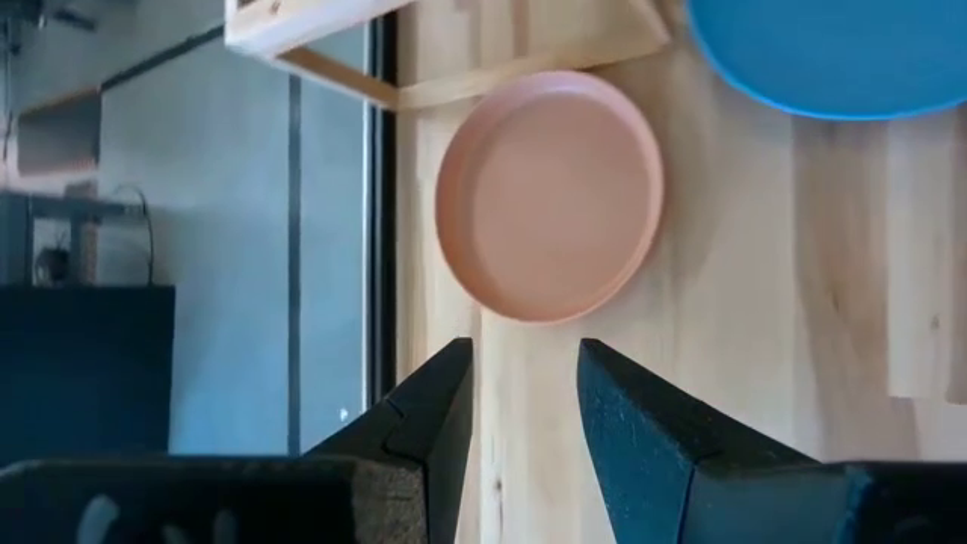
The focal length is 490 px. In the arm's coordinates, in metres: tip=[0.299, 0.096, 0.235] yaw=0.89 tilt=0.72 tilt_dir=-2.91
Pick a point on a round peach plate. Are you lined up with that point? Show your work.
Round peach plate: pixel (549, 194)
Where the gripper would land, going straight down: (725, 327)
Offset right in the image ≈ -0.120 m
Offset up in the image ≈ 0.101 m
Image right, in the arm's axes = (cos(yaw), sin(yaw)) = (cos(0.89), sin(0.89)) = (0.629, 0.777)
Image up, in the arm's axes = (-sin(yaw), cos(yaw)) = (-0.777, 0.629)
Move = offset right · image right + offset up · image up = -0.120 · (0.629, 0.777) + 0.101 · (-0.777, 0.629) = (-0.154, -0.030) m
Target = tip + move = (0.299, 0.096) + (-0.154, -0.030) = (0.145, 0.066) m
Distance to move = √((-0.154)² + (-0.030)²) = 0.157 m
Lined up (within 0.02 m)? 0.157 ≥ 0.02, so no
